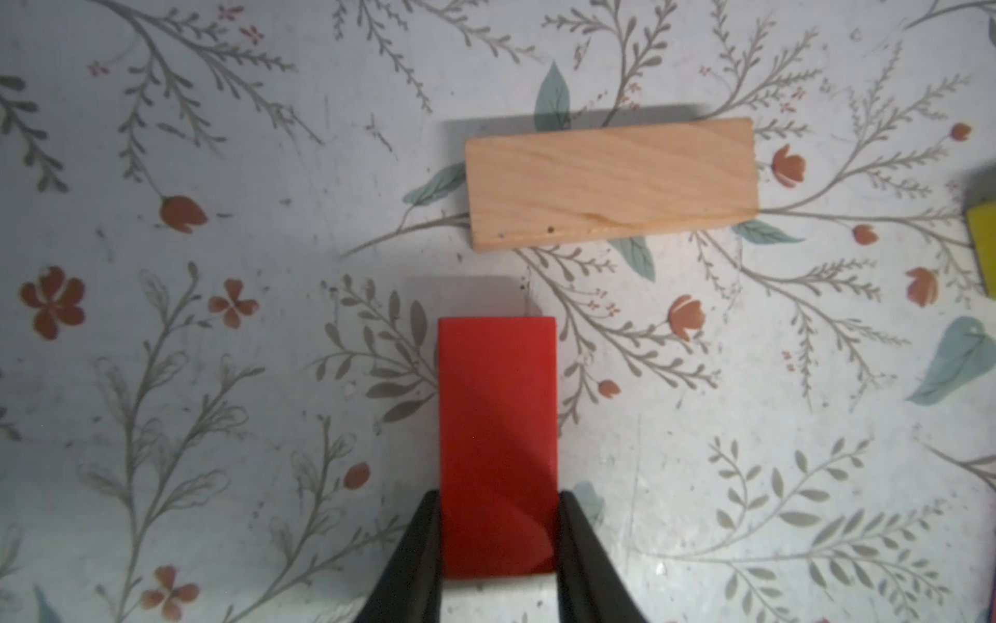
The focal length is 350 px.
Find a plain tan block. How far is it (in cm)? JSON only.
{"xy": [612, 183], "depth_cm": 8.7}
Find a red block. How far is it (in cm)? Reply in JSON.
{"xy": [496, 420], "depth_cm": 8.3}
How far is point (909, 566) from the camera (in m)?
0.109
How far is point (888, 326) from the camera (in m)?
0.108
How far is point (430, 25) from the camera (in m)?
0.098
